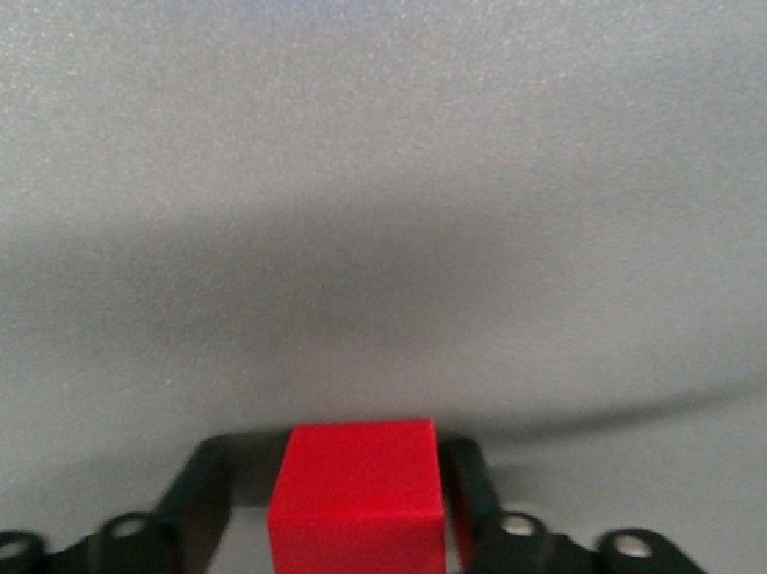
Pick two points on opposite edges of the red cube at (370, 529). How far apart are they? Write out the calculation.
True span ≈ 3.4 cm
Opposite edges: (270, 532), (443, 528)
Apparent span = sqrt((443 - 270)^2 + (532 - 528)^2) = 173 px
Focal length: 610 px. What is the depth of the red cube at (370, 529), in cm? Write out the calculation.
Distance = focal length * true span / apparent span = 610 * 3.4 / 173 = 12.0 cm
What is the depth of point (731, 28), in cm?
12.5
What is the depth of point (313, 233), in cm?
13.7
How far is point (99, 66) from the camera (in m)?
0.13
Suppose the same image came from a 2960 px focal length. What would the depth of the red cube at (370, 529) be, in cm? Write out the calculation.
Distance = focal length * true span / apparent span = 2960 * 3.4 / 173 = 58.2 cm
